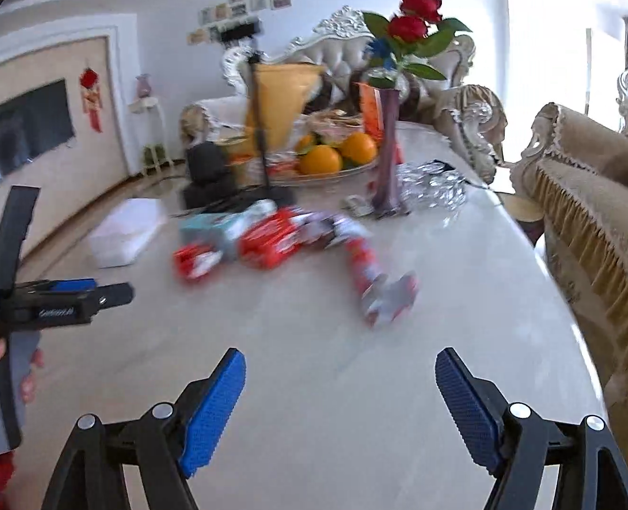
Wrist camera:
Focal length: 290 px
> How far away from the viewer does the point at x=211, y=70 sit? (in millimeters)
2537
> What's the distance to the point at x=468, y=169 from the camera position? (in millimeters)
626
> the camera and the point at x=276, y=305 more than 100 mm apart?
yes
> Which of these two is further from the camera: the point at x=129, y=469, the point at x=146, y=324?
point at x=146, y=324
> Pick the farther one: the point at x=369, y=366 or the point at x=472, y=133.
point at x=472, y=133
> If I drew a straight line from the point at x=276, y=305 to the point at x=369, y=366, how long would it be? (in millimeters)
117
